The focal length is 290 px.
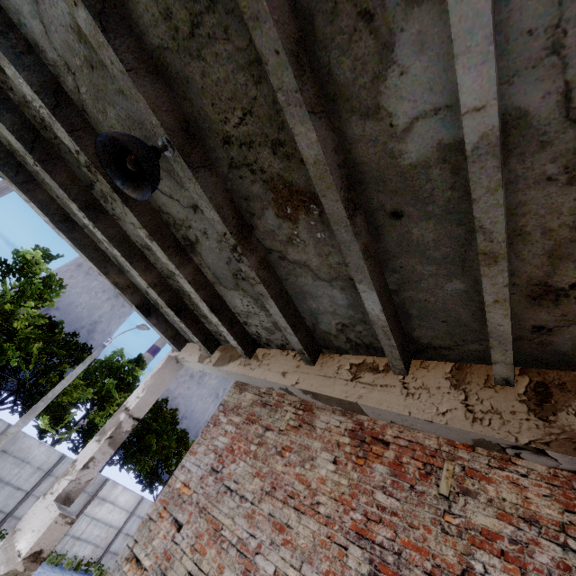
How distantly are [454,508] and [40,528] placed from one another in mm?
5472

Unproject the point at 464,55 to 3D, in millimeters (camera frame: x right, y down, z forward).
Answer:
(877, -1154, 1429)

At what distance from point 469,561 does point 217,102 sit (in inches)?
181

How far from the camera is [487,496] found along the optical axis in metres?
2.87

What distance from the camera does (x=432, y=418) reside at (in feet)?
9.61

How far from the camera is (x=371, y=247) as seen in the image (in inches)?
104

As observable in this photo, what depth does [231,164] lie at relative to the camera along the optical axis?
2.75 meters

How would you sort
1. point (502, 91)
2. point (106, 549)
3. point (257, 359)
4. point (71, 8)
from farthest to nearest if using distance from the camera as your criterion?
1. point (106, 549)
2. point (257, 359)
3. point (71, 8)
4. point (502, 91)

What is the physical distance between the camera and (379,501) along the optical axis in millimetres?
3230

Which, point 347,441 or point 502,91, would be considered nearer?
point 502,91

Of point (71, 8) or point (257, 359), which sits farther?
point (257, 359)

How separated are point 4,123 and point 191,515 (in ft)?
18.1

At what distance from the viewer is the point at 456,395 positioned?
2988mm

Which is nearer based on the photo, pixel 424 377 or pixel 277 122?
pixel 277 122

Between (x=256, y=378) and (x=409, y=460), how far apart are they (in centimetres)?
230

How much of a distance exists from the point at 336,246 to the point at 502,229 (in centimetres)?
137

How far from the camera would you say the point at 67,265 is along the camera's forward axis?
76.5 metres

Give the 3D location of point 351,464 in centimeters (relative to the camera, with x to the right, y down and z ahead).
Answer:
(80, 224, 365)

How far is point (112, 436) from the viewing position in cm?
507

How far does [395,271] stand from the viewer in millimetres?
2814

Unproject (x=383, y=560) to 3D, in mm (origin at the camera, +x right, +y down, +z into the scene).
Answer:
(950, 2699, 2855)

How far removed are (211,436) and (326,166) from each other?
15.7ft

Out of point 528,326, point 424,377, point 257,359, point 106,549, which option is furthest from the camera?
point 106,549
